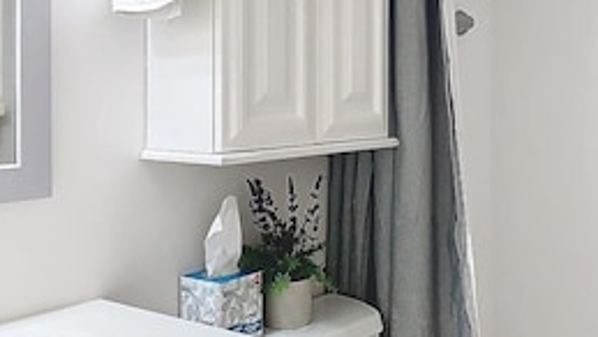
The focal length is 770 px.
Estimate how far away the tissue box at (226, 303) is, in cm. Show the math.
Opposite edges: (178, 303), (263, 303)
Actual size: about 16.9 cm
Size in pixels = 263 - 178 = 85 px
Depth = focal length * actual size / size in pixels = 770 * 16.9 / 85 = 153.1 cm
